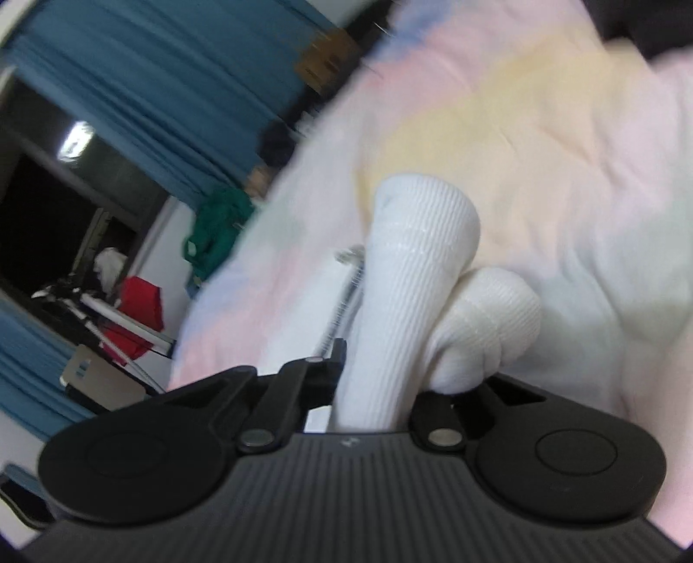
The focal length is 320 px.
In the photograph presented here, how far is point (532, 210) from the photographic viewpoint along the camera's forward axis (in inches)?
7.49

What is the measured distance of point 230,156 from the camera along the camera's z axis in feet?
4.861

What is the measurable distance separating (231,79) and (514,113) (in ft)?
5.248

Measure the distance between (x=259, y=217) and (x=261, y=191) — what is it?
861 millimetres

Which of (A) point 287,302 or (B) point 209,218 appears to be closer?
(A) point 287,302

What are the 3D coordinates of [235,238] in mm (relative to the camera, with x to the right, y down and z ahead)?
(-437, -123, 1145)

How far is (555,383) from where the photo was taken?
12.6 centimetres

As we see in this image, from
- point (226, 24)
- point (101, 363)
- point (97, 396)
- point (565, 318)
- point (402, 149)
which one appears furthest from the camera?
point (226, 24)

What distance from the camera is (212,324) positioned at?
0.472 metres

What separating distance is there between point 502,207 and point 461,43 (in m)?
0.353

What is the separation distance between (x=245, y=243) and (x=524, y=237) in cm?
47.9

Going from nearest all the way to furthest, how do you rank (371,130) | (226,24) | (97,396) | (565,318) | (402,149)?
(565,318)
(402,149)
(371,130)
(97,396)
(226,24)

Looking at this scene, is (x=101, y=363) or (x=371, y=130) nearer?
(x=371, y=130)

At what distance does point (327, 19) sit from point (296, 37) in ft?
0.760

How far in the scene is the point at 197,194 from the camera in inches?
56.14

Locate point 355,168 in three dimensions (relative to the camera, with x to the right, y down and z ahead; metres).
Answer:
(0.002, -0.138, 0.416)

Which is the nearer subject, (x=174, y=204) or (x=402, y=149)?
(x=402, y=149)

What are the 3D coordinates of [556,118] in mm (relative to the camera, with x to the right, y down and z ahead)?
(164, -124, 203)

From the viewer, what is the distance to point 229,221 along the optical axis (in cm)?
122.7

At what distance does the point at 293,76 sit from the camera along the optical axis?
5.000 ft

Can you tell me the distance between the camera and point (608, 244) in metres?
0.136

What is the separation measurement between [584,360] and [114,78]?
1.892 metres

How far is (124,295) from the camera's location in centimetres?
112.2
